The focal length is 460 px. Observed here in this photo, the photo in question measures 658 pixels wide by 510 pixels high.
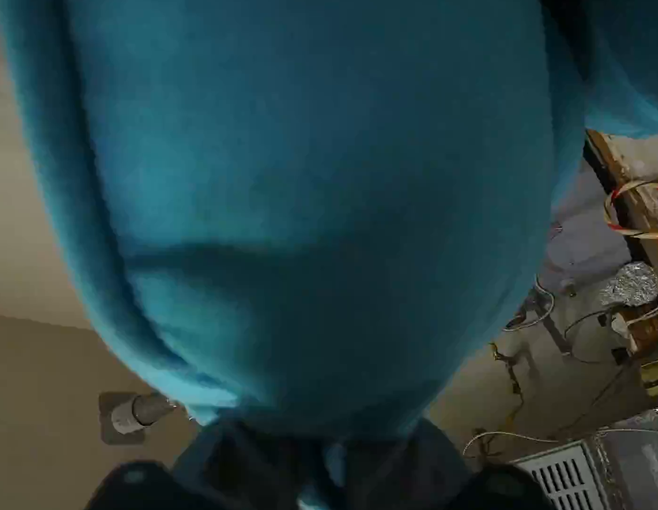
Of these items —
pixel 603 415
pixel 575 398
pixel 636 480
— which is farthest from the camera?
pixel 575 398

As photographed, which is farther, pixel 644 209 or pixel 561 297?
pixel 561 297

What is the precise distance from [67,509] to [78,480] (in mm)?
148

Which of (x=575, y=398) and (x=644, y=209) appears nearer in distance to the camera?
(x=644, y=209)

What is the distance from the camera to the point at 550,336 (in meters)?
1.960

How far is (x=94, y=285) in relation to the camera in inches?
3.17

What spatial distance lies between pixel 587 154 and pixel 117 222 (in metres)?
1.808

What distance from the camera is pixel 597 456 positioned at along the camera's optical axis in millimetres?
1301

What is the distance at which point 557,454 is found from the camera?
51.90 inches

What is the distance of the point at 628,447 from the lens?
52.34 inches

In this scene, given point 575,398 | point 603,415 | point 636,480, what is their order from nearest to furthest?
point 636,480 → point 603,415 → point 575,398

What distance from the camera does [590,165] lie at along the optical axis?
1.548 meters

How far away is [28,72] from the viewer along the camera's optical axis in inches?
2.54

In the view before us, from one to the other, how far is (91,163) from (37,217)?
1.800m

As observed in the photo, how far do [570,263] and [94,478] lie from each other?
7.832 ft

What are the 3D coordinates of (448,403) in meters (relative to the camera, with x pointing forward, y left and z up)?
(2.189, -0.582, -0.716)

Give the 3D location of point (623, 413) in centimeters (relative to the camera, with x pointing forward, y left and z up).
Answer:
(149.8, -102.9, -55.2)

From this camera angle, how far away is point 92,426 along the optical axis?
7.441 feet

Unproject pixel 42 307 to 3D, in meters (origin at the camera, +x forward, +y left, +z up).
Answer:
(2.150, 1.417, -0.259)

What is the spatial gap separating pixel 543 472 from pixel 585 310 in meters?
0.696

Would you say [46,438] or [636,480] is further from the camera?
[46,438]

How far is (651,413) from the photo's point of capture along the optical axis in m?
1.322

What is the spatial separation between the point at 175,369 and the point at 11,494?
242.0 cm
